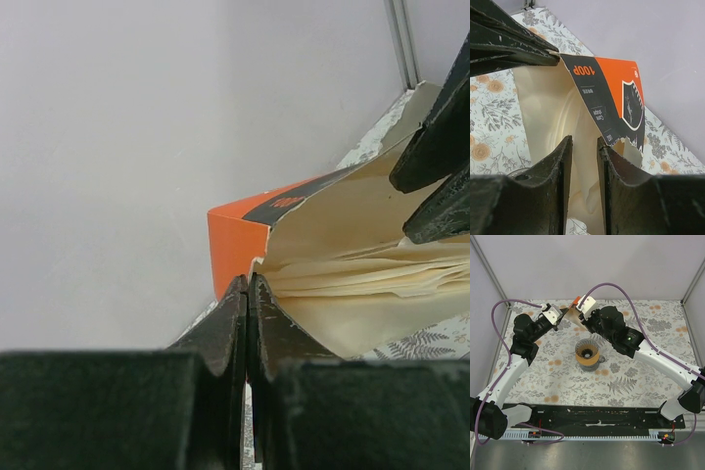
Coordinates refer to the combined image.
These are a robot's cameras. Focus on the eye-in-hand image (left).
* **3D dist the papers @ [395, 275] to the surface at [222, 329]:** 106 millimetres
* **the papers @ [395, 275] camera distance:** 167 millimetres
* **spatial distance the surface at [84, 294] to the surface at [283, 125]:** 426 millimetres
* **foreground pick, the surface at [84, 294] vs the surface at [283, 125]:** The surface at [84, 294]
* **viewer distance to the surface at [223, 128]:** 607 millimetres
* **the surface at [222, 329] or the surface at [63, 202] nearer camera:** The surface at [222, 329]
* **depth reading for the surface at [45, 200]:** 486 millimetres
